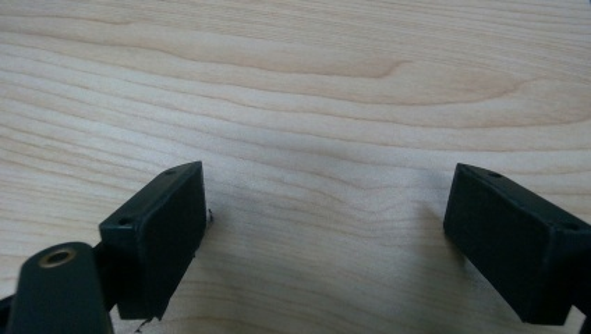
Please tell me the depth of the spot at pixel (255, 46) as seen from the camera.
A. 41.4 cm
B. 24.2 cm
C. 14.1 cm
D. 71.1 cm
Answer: C
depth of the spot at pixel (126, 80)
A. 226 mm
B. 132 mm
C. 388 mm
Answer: B
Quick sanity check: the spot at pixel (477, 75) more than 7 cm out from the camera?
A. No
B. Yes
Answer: B
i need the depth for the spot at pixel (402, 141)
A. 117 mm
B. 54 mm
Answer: A
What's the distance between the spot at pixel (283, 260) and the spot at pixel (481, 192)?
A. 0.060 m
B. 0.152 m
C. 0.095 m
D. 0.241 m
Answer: A
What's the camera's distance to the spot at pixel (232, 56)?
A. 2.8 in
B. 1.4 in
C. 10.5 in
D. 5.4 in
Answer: D
